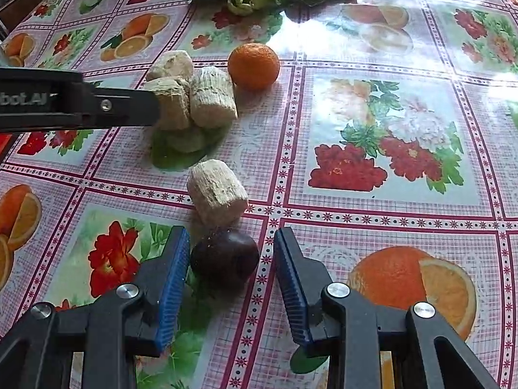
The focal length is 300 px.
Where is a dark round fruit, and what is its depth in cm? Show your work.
Position in the image: (225, 256)
Edges: (198, 241), (251, 276)
Apparent size = sqrt((251 - 198)^2 + (276 - 241)^2) = 64 px
Real size ≈ 2.6 cm
Depth = focal length * real size / apparent size = 300 * 2.6 / 64 = 12.2 cm
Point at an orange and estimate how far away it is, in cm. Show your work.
Position in the image: (254, 66)
Edges: (244, 44), (264, 91)
Apparent size = sqrt((264 - 244)^2 + (91 - 44)^2) = 51 px
Real size ≈ 3.4 cm
Depth = focal length * real size / apparent size = 300 * 3.4 / 51 = 20.0 cm
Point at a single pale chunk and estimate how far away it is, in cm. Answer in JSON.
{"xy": [217, 193], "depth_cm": 12.8}
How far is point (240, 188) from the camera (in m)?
0.13
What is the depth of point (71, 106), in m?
0.09
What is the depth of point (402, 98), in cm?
16.9
